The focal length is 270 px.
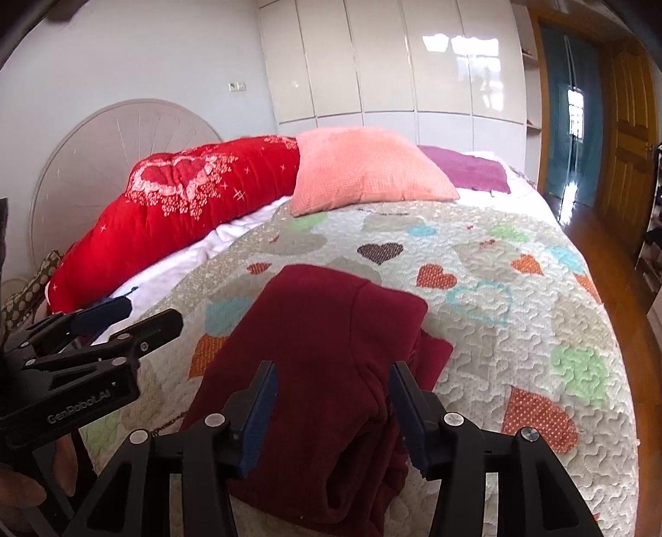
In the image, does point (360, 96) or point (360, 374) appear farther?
point (360, 96)

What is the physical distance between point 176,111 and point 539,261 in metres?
1.917

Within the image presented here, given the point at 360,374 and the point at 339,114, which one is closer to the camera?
the point at 360,374

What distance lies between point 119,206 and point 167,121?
1.189 m

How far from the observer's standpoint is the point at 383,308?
0.247 m

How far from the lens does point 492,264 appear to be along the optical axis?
1.232ft

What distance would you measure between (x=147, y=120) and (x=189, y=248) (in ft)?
4.046

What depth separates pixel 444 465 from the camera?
5.5 cm

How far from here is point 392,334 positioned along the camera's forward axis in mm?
223

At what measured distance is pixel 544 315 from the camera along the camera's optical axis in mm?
269

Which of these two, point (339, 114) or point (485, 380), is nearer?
point (485, 380)

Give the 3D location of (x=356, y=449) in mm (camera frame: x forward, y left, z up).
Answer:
(150, -18, -121)

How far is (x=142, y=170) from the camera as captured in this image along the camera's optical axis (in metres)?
0.593

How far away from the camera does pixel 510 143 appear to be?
1515 millimetres

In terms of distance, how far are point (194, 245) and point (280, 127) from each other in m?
2.061

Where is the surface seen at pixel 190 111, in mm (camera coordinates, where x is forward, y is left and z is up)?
(1400, 919, 1081)

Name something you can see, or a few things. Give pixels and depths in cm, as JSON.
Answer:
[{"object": "dark red garment", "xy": [322, 361], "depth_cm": 20.4}]

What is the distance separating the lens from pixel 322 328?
0.234 meters
